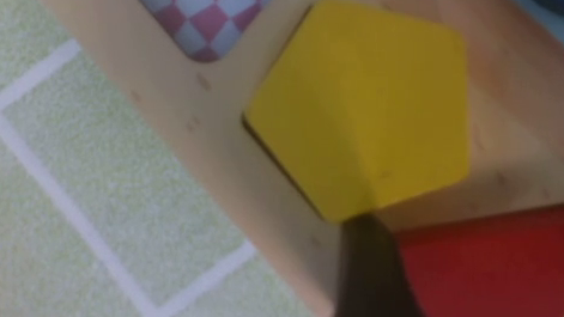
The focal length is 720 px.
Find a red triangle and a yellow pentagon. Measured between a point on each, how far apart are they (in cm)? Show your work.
Red triangle: pixel (505, 291), depth ~ 12.0 cm
Yellow pentagon: pixel (368, 107), depth ~ 11.9 cm
Gap in the image plane ~ 3.8 cm
Depth gap = 12.0 - 11.9 = 0.1 cm
Distance = sqrt(gap in the image plane**2 + depth gap**2) = sqrt(3.8**2 + 0.1**2) = 3.8 cm
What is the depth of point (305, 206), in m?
0.124
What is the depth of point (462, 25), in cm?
12.1
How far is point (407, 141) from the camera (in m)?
0.120
